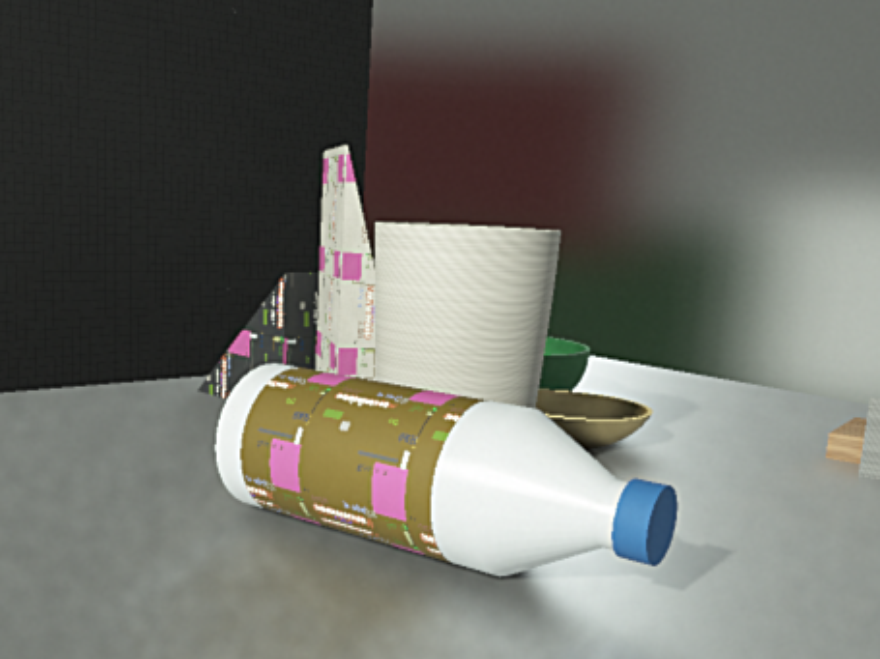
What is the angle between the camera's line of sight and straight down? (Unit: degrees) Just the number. 83
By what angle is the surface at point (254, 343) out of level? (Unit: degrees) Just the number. 90
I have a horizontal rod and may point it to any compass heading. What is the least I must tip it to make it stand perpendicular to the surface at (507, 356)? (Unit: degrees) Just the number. 4
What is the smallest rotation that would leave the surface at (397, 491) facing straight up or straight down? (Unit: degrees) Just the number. 89
